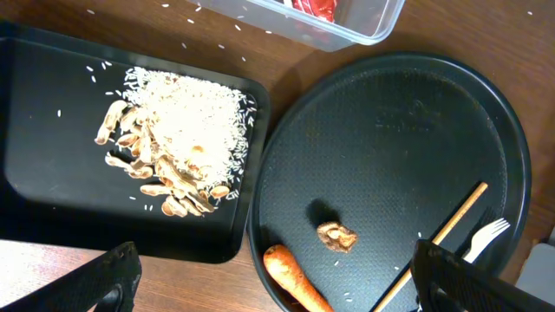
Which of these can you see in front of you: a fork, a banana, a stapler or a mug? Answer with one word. Fork
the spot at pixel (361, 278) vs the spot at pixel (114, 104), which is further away spot at pixel (361, 278)
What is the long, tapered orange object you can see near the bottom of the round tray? It is a carrot.
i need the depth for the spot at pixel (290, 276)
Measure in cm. 31.1
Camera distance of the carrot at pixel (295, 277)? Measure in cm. 31.4
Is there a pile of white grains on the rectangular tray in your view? Yes, there is.
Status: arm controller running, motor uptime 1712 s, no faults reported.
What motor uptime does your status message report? 1712 s
